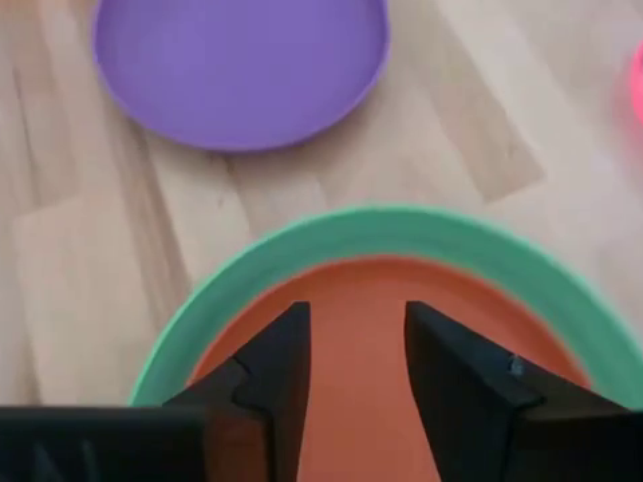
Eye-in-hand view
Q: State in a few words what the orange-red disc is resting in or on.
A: In the green dish
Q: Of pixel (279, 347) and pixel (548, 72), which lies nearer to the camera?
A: pixel (279, 347)
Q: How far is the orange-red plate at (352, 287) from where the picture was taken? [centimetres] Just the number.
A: 24
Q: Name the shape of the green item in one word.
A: Round
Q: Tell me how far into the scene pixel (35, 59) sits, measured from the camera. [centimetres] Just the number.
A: 30
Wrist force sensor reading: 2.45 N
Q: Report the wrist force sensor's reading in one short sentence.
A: The wrist force sensor reads 2.45 N.
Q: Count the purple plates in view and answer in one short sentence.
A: There is one purple plate.
